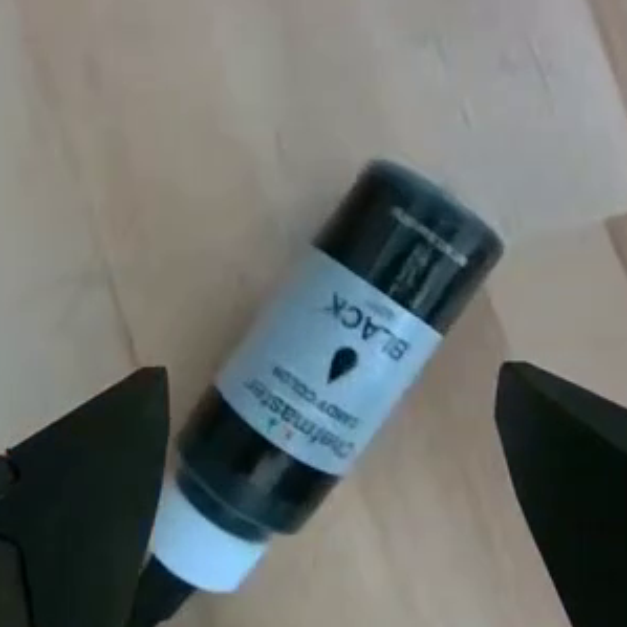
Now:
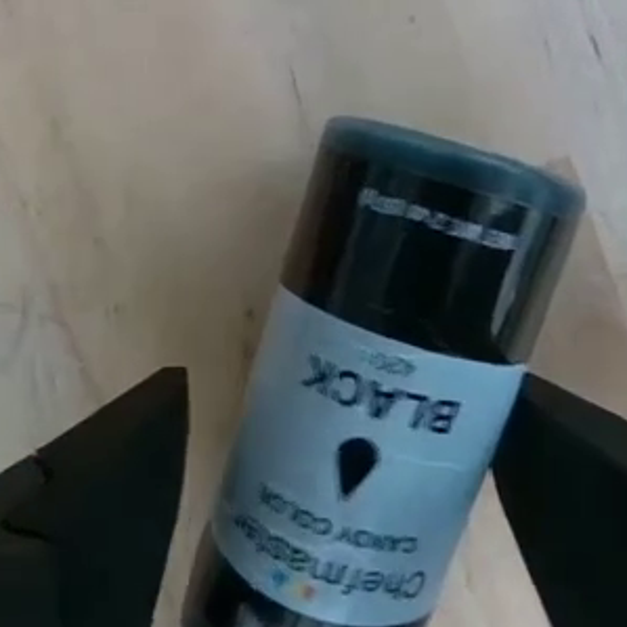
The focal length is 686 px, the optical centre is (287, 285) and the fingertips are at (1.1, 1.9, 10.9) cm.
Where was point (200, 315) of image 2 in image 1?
[207, 283]
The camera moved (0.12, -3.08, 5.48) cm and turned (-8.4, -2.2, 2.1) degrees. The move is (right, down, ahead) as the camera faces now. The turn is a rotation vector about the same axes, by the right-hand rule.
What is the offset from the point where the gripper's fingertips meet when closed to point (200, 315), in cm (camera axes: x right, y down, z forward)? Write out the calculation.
Same point in image 1: (207, 283)
Lens distortion: small
Without the rotation = (207, 283) rotated by (8.4, 2.2, -2.1) degrees = (231, 184)
Disparity in y = 184 - 315 = -131 px
Pixels from centre = 184 - 285 = -101 px
Depth = (focal length * move down - pixels from centre * move ahead) / disparity = (686 * (-3.08) - (-101) * 5.48) / (-131) = (-2112.88 - (-553.48)) / (-131) = -1559.4 / (-131) = 11.9 cm
Right of the camera = (x - centre x) * depth / focal length = (200 - 287) * 11.9 / 686 = -1.5 cm
Down from the camera = (y - centre y) * depth / focal length = (315 - 285) * 11.9 / 686 = 0.5 cm
Offset = (right, down, depth) - fingertips = (-1.5, 0.5, 11.9) - (1.1, 1.9, 10.9) = (-2.6, -1.4, 1.0) cm
If I closed now, would that point be between the fingertips? maybe
